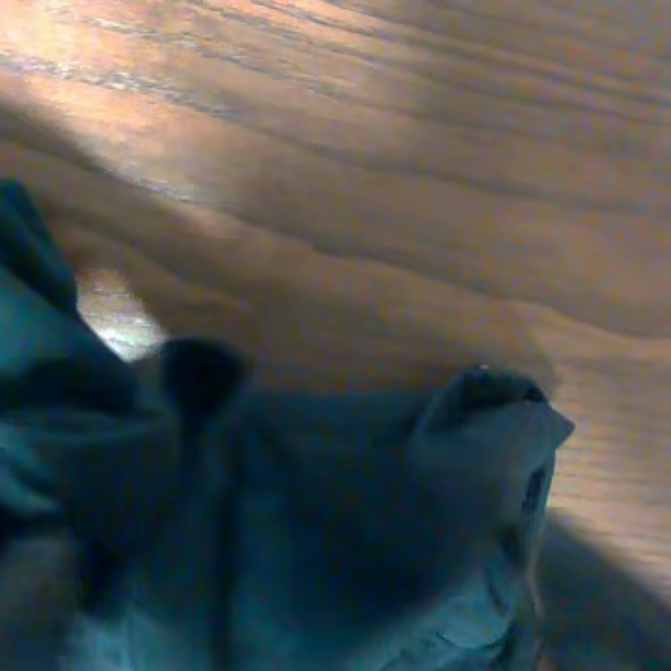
Q: Give the along-axis distance from the fingertip plane to the garment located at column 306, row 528.
A: Roughly 4.3 cm ahead of the tips.
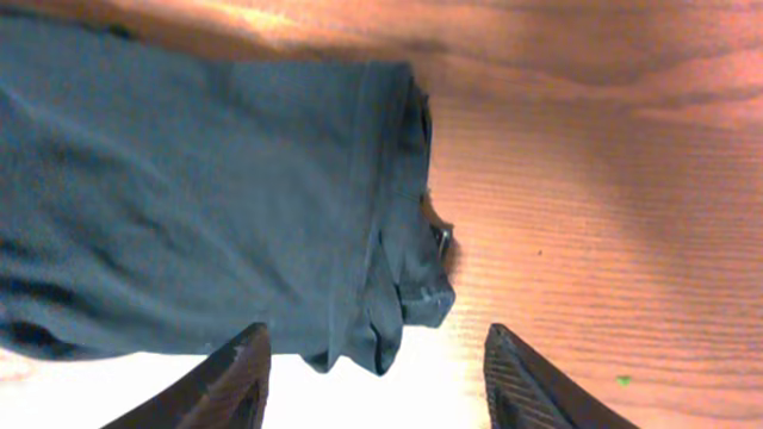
Q: Give the along-axis distance from the fingertip plane to the black garment located at column 212, row 185.
A: Roughly 8.6 cm ahead of the tips.
